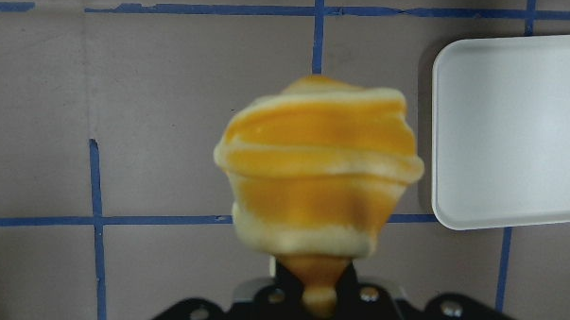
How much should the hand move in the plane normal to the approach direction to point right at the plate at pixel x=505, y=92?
24.2 centimeters right / 3.5 centimeters up
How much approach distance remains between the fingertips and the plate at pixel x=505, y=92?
About 34.0 centimeters
